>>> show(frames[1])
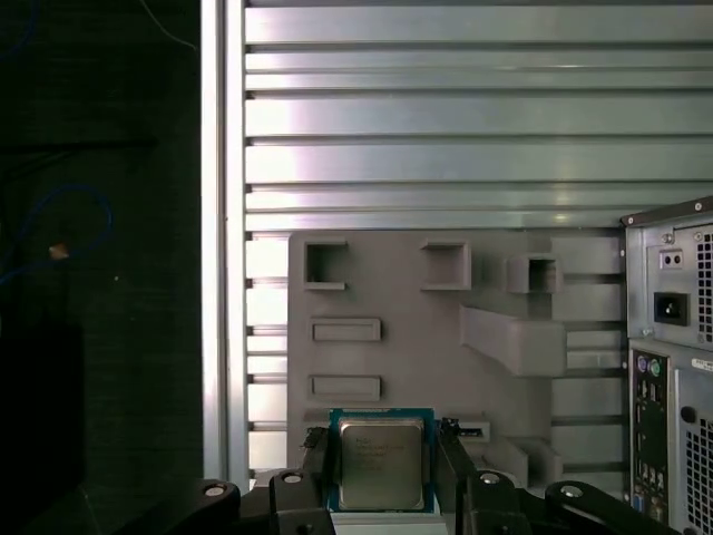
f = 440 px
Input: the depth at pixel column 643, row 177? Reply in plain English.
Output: 37.2 cm from the camera.
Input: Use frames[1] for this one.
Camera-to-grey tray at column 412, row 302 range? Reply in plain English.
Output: Around 36.3 cm.
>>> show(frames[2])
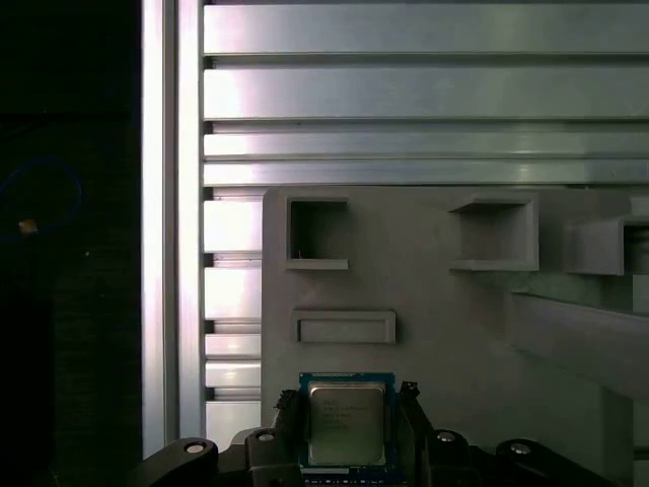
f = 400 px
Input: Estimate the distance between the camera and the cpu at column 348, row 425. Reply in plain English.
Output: Roughly 14.7 cm.
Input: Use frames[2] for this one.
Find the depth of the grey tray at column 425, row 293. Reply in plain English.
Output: Approximately 23.3 cm.
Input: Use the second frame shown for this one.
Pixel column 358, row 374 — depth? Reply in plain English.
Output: Somewhere near 15.5 cm.
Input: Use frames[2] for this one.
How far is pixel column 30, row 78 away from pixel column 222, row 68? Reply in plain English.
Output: They're about 119.8 cm apart.
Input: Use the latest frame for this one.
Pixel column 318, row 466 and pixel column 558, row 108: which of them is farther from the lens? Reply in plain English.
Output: Pixel column 558, row 108 lies farther out.
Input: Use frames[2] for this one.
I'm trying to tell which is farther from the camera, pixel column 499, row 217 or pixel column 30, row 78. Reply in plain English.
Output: Pixel column 30, row 78 sits farther back.
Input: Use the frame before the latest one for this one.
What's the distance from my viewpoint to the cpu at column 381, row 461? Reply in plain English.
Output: It's roughly 15.3 cm from the lens.
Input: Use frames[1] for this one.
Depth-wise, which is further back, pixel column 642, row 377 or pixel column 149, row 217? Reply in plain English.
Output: Pixel column 149, row 217 lies farther out.
